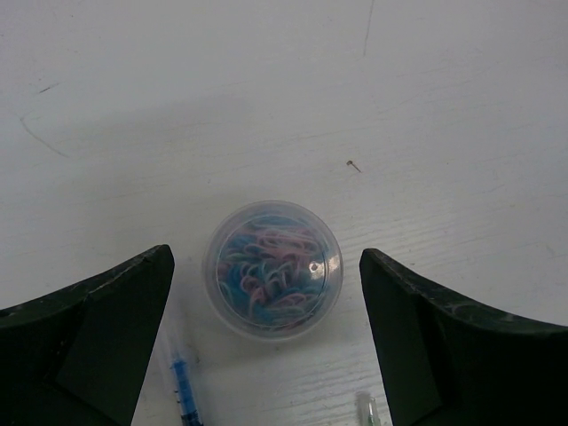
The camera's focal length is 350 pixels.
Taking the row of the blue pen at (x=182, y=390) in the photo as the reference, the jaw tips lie above it.
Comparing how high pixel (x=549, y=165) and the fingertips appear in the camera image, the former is higher.
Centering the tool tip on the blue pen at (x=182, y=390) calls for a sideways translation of 4.4 cm to the left.
